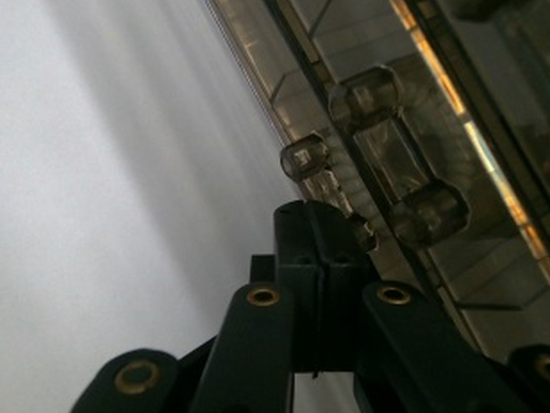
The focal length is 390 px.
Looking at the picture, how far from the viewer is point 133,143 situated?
0.116m

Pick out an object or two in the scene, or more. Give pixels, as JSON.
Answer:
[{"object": "small clear knobbed latch", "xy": [381, 143]}]

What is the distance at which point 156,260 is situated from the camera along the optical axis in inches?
4.38

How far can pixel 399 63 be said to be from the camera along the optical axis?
7.2 cm

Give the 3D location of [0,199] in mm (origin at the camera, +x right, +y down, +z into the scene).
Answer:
(-74, -2, 104)

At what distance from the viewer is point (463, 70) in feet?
0.199

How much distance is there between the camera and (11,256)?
102 mm

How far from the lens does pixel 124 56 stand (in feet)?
0.395

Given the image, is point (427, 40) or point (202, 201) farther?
point (202, 201)

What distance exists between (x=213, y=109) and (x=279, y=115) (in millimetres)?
21

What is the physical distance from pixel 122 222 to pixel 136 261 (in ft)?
0.040

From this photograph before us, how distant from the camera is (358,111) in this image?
7.3 centimetres

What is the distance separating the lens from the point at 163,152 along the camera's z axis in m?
0.118

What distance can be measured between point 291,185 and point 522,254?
0.235 feet

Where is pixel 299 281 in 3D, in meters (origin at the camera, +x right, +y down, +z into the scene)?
(0.005, 0.014, 0.074)

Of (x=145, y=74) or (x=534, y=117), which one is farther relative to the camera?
(x=145, y=74)

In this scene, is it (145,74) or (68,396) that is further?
(145,74)

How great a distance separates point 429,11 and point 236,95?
7.6 centimetres
